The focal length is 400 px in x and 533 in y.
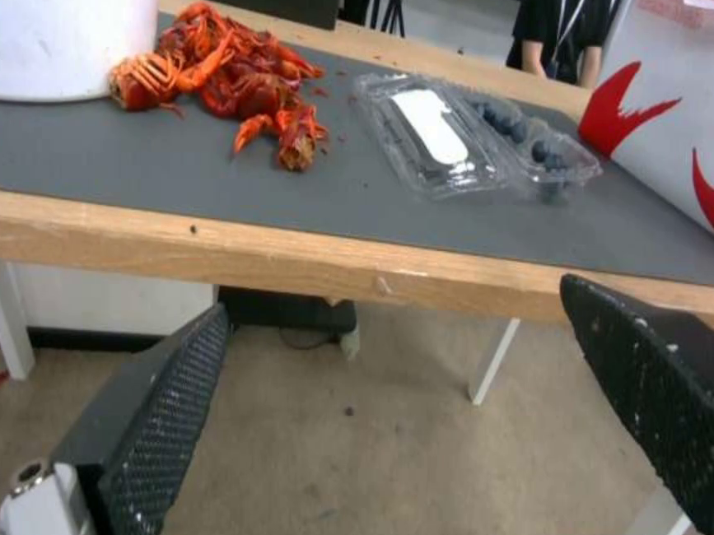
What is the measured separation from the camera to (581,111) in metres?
0.727

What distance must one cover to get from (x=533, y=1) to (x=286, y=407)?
5.570ft

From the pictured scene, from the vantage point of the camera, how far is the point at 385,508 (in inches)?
38.68

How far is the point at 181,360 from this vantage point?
9.4cm

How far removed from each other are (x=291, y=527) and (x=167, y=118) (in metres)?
0.788

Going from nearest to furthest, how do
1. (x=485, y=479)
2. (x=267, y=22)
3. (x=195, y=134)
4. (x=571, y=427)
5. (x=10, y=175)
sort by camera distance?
(x=10, y=175) → (x=195, y=134) → (x=267, y=22) → (x=485, y=479) → (x=571, y=427)

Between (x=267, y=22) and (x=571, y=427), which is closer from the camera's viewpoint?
(x=267, y=22)

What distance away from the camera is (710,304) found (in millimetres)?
320

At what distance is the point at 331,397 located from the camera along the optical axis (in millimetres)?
1176

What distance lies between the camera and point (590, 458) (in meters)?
1.248

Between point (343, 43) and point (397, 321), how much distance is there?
0.929 m

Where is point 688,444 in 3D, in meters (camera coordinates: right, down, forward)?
(0.060, 0.024, 0.072)

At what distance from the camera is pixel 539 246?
322 mm

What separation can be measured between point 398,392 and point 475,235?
3.233 feet

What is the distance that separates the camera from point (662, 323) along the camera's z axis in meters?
0.085

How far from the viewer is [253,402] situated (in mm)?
1107

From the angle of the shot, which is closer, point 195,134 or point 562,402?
point 195,134

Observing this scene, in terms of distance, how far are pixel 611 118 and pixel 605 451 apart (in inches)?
42.08

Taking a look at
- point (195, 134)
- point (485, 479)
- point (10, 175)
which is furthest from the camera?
point (485, 479)

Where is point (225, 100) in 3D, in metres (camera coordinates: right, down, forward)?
(-0.117, -0.111, 0.354)

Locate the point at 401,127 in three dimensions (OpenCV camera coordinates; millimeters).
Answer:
(43, -102, 390)

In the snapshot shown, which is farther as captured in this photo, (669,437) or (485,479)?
(485,479)

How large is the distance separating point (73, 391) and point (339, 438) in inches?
27.47
